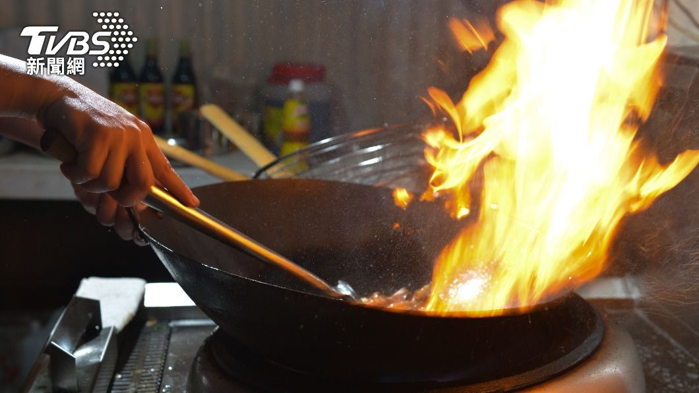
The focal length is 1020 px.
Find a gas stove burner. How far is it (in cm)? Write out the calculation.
Location: (472, 370)
Opposite edges: (189, 382), (601, 339)
Size in pixels = √((601 - 189)² + (382 - 339)²) = 414 px
Actual size ≈ 40.9 cm
Depth = focal length · actual size / size in pixels = 1020 · 40.9 / 414 = 100.8 cm
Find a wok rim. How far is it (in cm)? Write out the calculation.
Location: (375, 308)
Opposite edges: (148, 242), (564, 301)
Size in pixels = √((564 - 148)² + (301 - 242)²) = 420 px
Actual size ≈ 38.5 cm
Depth = focal length · actual size / size in pixels = 1020 · 38.5 / 420 = 93.5 cm
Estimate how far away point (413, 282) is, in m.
1.223
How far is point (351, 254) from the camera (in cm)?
123.8
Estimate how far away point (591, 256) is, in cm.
113.2
